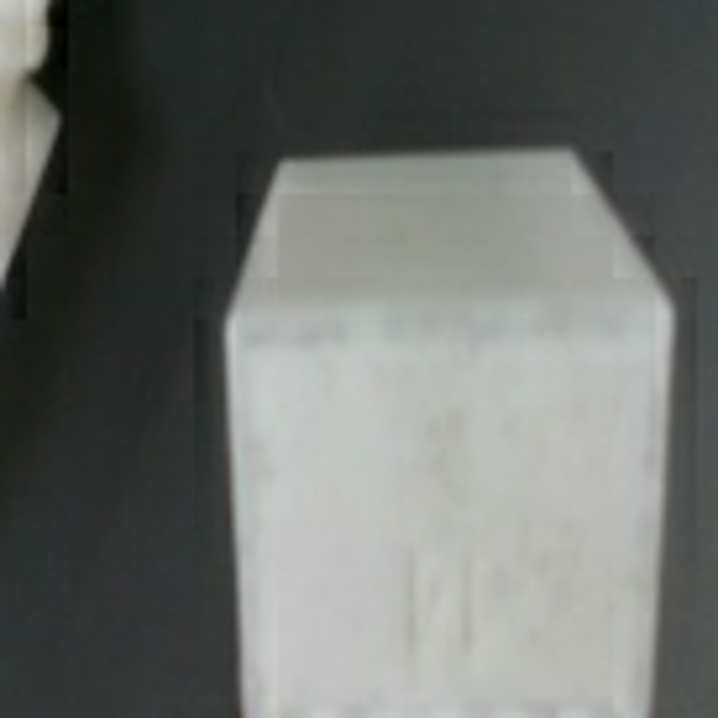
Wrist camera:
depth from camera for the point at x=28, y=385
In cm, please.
approximately 17.1 cm
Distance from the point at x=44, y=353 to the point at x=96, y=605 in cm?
approximately 3.2 cm
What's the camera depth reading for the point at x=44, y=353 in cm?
approximately 17.0 cm
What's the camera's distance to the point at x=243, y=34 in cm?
approximately 16.1 cm
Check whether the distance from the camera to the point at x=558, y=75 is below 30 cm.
yep
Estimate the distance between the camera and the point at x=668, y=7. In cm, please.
approximately 16.1 cm
